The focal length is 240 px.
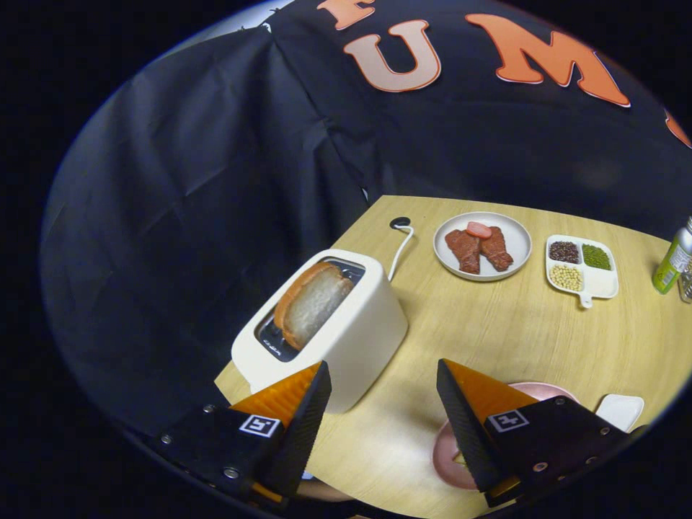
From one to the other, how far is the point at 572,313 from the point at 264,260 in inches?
35.72

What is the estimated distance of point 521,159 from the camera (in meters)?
0.459

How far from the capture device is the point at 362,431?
249 mm

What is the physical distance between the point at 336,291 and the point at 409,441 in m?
0.253

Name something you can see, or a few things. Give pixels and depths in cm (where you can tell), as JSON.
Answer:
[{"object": "pink plate", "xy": [447, 454]}, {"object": "wooden table", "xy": [527, 331], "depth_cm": 26.2}, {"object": "small glass jar", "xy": [691, 282]}, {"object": "white plate", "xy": [516, 252], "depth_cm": 37.2}, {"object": "white toaster", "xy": [339, 328], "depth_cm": 21.9}, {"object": "white tray", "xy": [620, 411]}]

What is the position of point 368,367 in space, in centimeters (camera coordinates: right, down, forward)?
(2.5, 16.1, 27.7)

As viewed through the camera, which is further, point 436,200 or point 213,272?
point 213,272

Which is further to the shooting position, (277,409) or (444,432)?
(444,432)

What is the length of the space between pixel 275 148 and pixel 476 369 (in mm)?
977

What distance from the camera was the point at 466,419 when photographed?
65 mm

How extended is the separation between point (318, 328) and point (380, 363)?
0.465 feet

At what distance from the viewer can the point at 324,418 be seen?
28.6 centimetres

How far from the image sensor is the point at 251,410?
0.257 feet

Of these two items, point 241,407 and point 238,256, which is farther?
point 238,256

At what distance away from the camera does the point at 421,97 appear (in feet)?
1.717

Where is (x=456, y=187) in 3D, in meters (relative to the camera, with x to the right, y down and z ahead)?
(0.368, -0.291, 0.711)

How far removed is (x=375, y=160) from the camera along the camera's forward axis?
880mm

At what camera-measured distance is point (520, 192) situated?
0.534 metres
